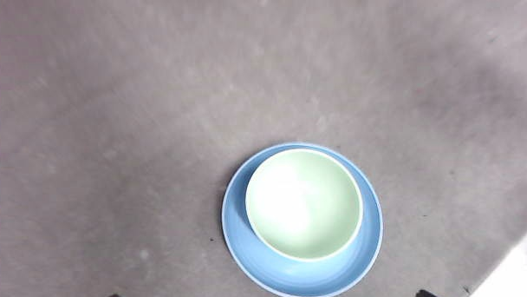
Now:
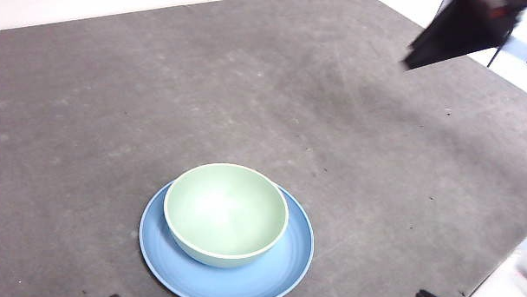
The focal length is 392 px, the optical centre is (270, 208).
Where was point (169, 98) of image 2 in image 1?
[159, 62]
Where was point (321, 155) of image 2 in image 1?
[333, 126]
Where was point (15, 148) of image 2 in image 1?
[7, 160]
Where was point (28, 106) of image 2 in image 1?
[7, 97]
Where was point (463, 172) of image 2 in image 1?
[493, 131]
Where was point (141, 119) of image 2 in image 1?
[132, 99]
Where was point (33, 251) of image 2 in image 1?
[52, 284]
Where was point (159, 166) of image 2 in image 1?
[158, 164]
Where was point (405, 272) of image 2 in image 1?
[411, 270]
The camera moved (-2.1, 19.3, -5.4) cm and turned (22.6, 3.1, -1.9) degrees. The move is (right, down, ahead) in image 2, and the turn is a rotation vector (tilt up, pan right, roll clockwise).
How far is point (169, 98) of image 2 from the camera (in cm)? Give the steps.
Match in image 1: (159, 62)
Lens distortion: small
Corrected for the turn = (159, 62) rotated by (-22.6, -3.1, 1.9) degrees = (146, 218)
Disparity in y = 218 - 98 = 120 px
Pixels from centre = 218 - 208 = 10 px
Depth = (focal length * move down - pixels from centre * move ahead) / disparity = (392 * 19.3 - 10 * (-5.4)) / 120 = (7565.6 - (-54)) / 120 = 7619.6 / 120 = 63.5 cm
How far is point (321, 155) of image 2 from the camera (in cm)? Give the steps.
Match in image 1: (333, 126)
Lens distortion: small
Corrected for the turn = (333, 126) rotated by (-22.6, -3.1, 1.9) degrees = (311, 284)
Disparity in y = 284 - 155 = 129 px
Pixels from centre = 284 - 208 = 76 px
Depth = (focal length * move down - pixels from centre * move ahead) / disparity = (392 * 19.3 - 76 * (-5.4)) / 129 = (7565.6 - (-410.4)) / 129 = 7976 / 129 = 61.8 cm
